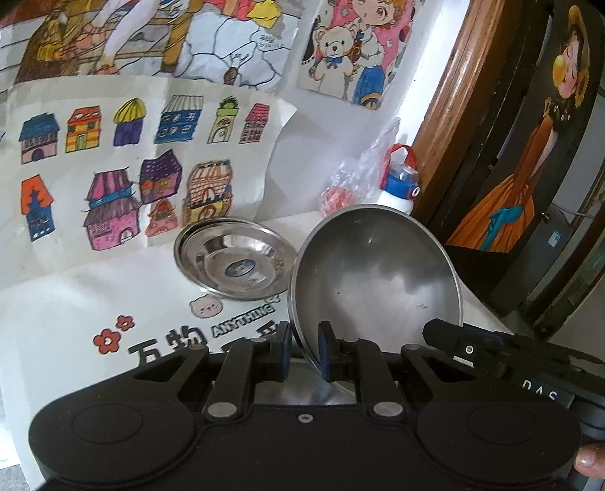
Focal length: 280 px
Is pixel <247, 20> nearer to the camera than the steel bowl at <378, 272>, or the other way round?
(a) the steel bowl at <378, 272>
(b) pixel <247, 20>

(a)

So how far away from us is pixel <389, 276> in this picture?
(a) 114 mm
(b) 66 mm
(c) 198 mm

(c)

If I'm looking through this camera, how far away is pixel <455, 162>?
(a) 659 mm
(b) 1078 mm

(a)

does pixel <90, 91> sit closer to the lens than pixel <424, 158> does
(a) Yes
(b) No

(a)

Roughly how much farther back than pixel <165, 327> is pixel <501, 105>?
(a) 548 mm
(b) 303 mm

(b)

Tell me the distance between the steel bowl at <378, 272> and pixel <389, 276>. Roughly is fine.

9 mm

